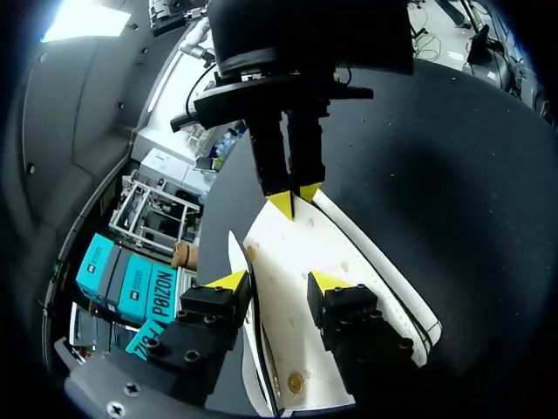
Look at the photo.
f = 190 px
Question: Could you estimate how far the spot at pixel (367, 188) is from the camera? In cm, please. A rough figure will do.
Answer: Roughly 16 centimeters.

Question: So how far away from us is the spot at pixel (367, 214) in this picture? In cm, please. A rough figure will do.
Answer: Roughly 15 centimeters.

Question: Determine the distance from the spot at pixel (179, 279) to the spot at pixel (178, 94). In cm, please. A rough figure will do.
Answer: Roughly 513 centimeters.

Question: Which lies at the greater depth: the spot at pixel (179, 279) or the spot at pixel (432, 207)?
Answer: The spot at pixel (179, 279).

Question: I need the depth offset of the spot at pixel (178, 94) relative to the spot at pixel (157, 310), please. In cm, please. A rough figure will do.
Answer: Roughly 317 centimeters.

